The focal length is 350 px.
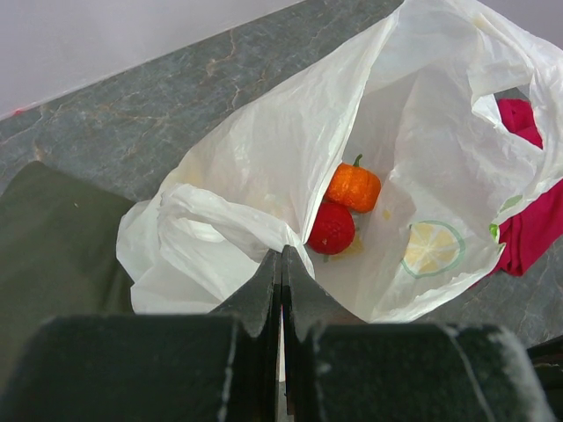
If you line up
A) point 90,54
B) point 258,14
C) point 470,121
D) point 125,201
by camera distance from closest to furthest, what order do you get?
point 470,121
point 125,201
point 90,54
point 258,14

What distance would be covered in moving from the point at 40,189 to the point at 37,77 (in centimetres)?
16.2

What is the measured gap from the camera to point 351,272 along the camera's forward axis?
42.0 centimetres

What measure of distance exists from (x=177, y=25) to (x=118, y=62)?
3.99 inches

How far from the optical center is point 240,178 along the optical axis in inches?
12.26

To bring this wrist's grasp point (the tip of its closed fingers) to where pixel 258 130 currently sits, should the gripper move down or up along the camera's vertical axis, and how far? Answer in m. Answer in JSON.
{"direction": "up", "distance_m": 0.091}

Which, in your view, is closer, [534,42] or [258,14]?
[534,42]

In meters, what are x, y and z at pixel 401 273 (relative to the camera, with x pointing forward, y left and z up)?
(0.320, -0.107, -0.058)

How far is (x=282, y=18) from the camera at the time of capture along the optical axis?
1.986ft

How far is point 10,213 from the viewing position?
0.36 m

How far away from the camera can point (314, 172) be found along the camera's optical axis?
254 mm

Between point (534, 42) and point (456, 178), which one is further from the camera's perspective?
point (456, 178)

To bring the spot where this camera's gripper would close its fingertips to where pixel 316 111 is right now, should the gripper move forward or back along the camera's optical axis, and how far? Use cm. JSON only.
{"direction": "forward", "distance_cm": 12.2}

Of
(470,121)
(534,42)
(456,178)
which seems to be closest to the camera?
(534,42)

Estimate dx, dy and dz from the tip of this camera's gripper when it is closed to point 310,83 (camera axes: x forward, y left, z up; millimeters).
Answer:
(134, -22, 125)

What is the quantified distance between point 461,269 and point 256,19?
525 mm

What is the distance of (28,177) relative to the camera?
373 millimetres

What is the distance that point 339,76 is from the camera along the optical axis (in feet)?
0.88

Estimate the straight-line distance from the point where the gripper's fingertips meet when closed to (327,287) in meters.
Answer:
0.30

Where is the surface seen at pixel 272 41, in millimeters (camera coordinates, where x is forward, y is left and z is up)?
(579, 24, 288)

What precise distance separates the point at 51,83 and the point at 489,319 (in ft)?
2.19

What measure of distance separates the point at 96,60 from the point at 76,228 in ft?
0.79

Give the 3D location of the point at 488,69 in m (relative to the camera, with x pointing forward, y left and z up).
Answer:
(0.236, -0.140, 0.099)

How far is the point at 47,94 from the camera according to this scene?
17.82 inches

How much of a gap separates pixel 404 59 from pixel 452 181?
113 mm

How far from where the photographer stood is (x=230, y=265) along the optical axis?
0.643 feet

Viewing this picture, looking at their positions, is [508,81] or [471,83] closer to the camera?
[508,81]
